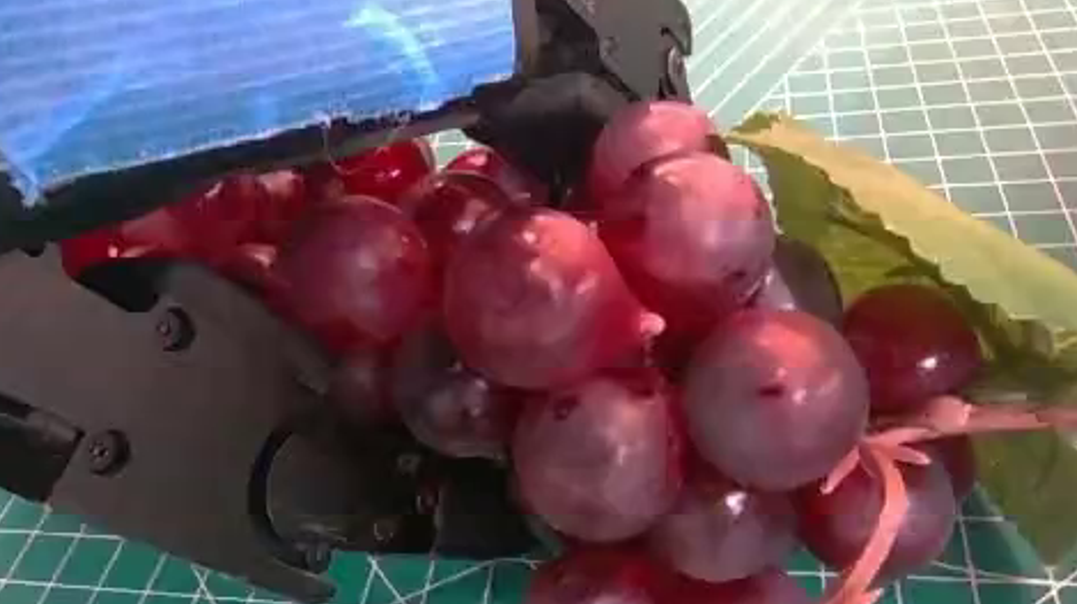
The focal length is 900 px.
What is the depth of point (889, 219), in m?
0.109
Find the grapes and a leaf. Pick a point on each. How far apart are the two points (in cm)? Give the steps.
Grapes: at (628, 412), depth ≈ 9.1 cm
Leaf: at (972, 297), depth ≈ 10.0 cm
Gap across the image ≈ 4.1 cm
Depth gap = 10.0 - 9.1 = 0.9 cm
Total distance = √(gap across the image² + depth gap²) = √(4.1² + 0.9²) = 4.2 cm
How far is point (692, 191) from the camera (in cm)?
9.5
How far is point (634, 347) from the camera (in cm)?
9.5
